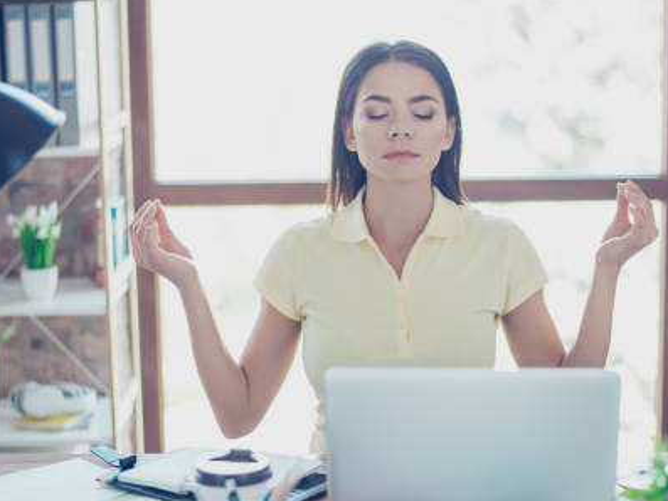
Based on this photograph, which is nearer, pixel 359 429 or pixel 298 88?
pixel 359 429

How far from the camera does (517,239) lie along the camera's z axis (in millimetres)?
2027

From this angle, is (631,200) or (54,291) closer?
(631,200)

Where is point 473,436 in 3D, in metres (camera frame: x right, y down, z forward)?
(0.16, 0.21, 1.28)

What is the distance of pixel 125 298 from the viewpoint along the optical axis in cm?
305

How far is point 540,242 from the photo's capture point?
3.10 metres

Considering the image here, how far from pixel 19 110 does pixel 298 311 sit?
2.83ft

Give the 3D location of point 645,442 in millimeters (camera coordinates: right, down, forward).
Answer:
(881, 545, 3226)

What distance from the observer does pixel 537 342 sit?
6.55 ft

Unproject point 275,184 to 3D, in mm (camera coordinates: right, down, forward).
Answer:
(-156, -176, 3074)

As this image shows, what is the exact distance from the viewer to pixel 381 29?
3.07 m

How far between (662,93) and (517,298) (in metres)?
1.29

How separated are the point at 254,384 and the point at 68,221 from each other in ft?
3.95

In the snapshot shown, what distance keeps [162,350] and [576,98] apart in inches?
51.8

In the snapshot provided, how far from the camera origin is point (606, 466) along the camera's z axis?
128 centimetres

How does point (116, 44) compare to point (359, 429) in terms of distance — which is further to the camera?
point (116, 44)

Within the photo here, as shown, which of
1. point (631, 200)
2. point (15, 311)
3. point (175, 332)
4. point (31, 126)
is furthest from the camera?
point (175, 332)

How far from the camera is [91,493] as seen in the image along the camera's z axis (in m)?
1.56

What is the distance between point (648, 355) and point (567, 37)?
2.95 feet

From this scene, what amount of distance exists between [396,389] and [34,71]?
5.75 ft

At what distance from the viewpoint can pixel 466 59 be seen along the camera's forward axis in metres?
3.06

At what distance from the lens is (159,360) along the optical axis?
124 inches

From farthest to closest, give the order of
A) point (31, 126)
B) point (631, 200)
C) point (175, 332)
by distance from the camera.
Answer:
point (175, 332)
point (631, 200)
point (31, 126)
